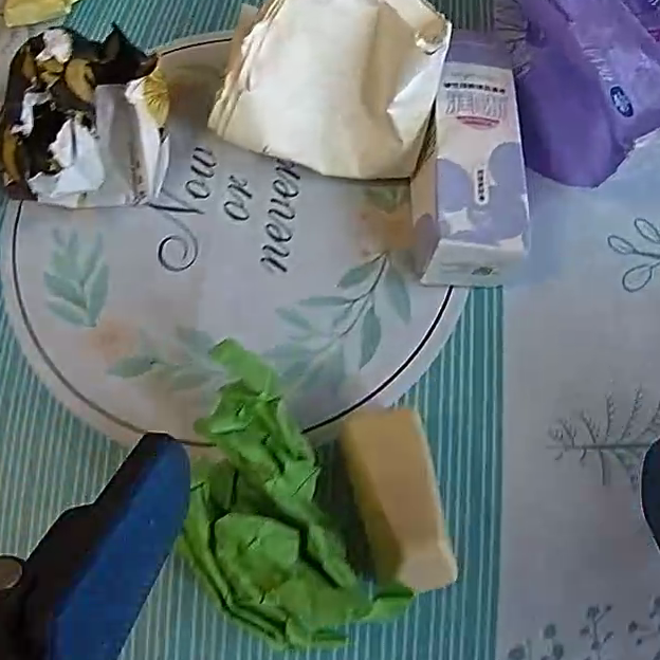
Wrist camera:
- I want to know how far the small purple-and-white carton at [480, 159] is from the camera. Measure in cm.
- Estimated at 24.4 centimeters.
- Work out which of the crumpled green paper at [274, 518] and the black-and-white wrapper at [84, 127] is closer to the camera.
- The crumpled green paper is in front.
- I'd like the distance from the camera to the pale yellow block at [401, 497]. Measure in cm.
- Looks like 18.4 centimeters.
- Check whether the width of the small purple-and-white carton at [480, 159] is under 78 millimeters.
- Yes.
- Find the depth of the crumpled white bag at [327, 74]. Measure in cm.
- The crumpled white bag at [327, 74] sits about 24.0 centimeters away.
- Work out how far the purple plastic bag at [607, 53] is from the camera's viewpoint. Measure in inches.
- Roughly 9.4 inches.
